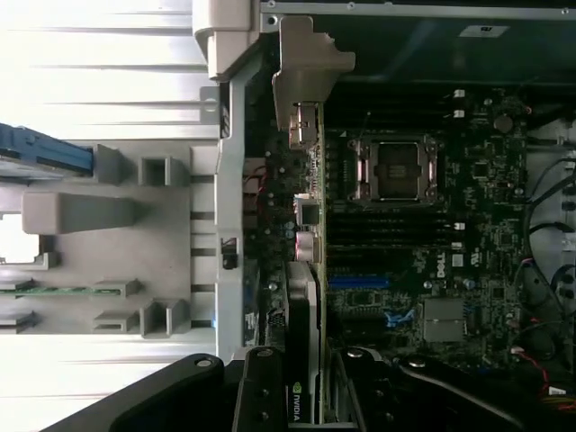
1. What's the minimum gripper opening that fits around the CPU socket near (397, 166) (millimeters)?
~84 mm
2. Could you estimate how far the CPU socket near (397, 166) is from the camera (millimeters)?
~371 mm
